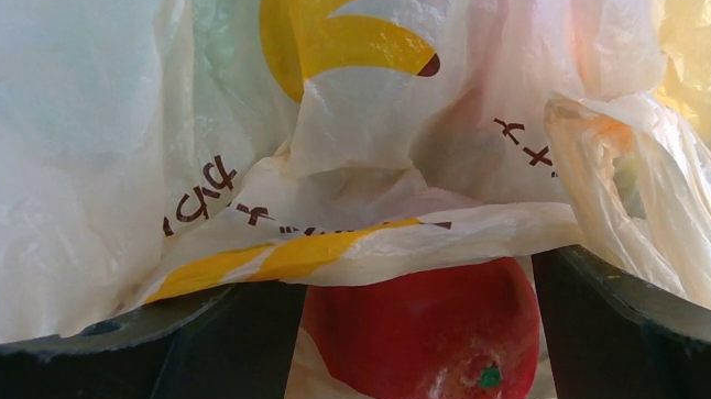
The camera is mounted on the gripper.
If the gripper's fingertips can go 38 mm, is the bag at (245, 78) too far away to reach in a straight line? (Y/N)
Answer: Y
To get to the bag at (245, 78), what vertical direction in the photo does the red fruit at (427, 335) need to move in?
Answer: up
For a robot that picked up the bag at (245, 78), which way would it carry it to reach the red fruit at (427, 335), left or right in the frame?
Answer: right
